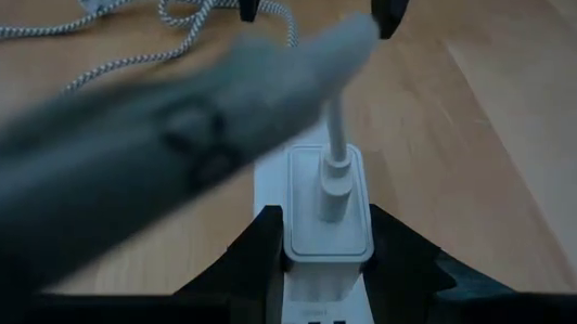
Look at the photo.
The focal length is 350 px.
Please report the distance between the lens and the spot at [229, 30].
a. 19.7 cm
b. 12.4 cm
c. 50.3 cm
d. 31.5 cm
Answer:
d
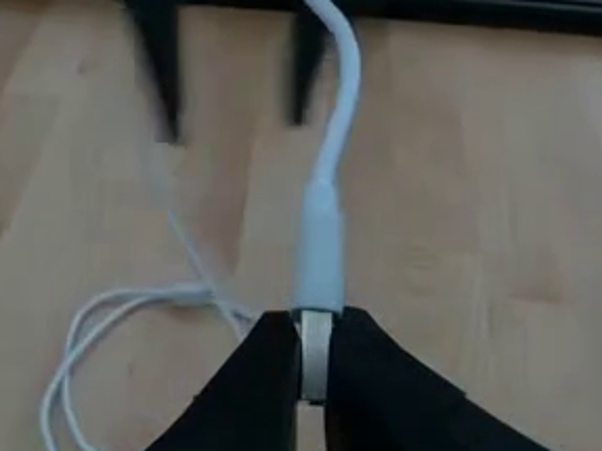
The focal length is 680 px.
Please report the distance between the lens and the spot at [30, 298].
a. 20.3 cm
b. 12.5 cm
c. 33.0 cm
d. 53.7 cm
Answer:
c
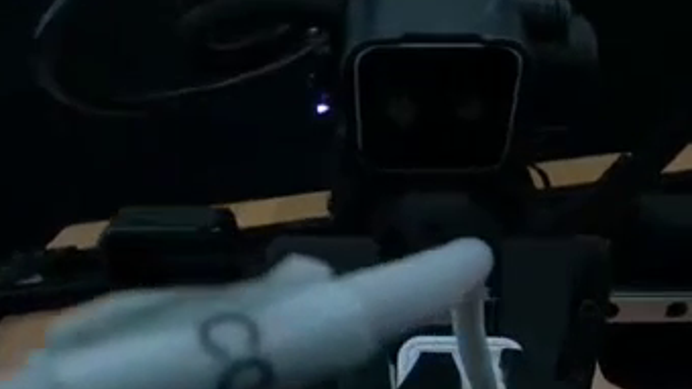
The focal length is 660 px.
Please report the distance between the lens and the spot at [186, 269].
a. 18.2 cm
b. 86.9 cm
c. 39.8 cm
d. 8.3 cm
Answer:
a
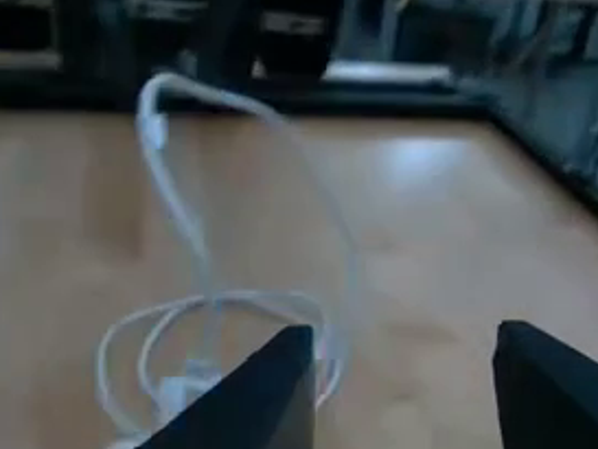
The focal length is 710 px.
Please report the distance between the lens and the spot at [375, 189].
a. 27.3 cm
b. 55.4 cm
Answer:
b
